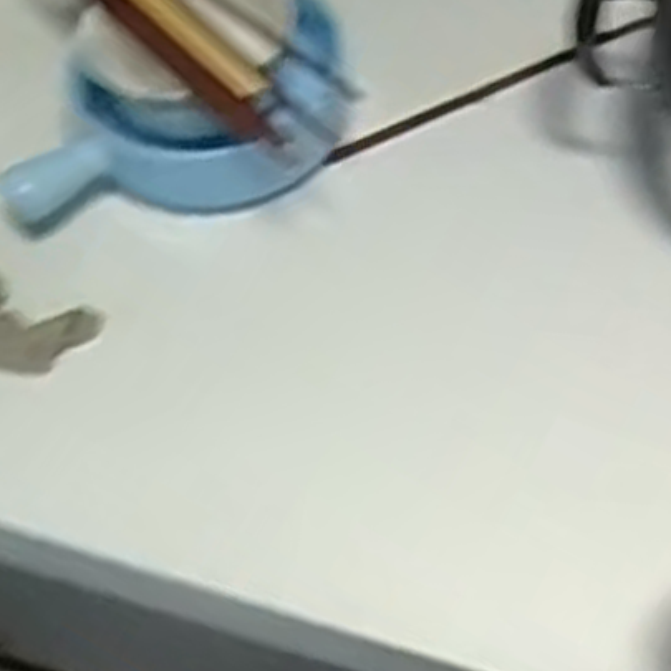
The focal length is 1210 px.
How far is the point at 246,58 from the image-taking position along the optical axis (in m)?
0.655

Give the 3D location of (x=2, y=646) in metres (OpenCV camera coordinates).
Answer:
(-0.248, 0.236, 0.961)

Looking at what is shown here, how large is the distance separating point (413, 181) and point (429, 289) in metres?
0.061

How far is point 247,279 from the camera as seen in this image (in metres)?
0.690

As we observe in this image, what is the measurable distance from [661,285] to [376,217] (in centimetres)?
16.4

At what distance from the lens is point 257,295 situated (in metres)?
0.689

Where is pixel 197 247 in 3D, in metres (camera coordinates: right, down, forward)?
(-0.074, -0.049, 0.690)

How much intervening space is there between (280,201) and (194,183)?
1.90 inches

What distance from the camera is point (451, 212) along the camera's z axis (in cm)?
67.2

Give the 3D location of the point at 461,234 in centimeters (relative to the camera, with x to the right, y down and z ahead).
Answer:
(7.0, -5.6, 67.1)

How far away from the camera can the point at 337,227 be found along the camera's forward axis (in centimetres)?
69.0

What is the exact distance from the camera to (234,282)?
0.690 meters

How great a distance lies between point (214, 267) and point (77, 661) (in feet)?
1.255

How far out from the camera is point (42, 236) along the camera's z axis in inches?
27.10

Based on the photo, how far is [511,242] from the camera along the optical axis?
25.97 inches

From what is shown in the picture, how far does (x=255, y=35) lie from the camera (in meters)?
0.664
